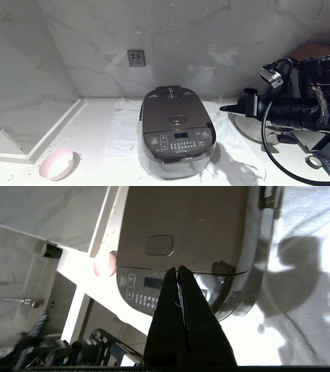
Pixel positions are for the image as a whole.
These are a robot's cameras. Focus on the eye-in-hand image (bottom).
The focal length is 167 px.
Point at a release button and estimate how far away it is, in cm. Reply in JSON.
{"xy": [158, 245], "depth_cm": 26.8}
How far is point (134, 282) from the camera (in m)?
0.302
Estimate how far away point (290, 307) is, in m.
0.299
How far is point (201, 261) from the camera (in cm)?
21.5
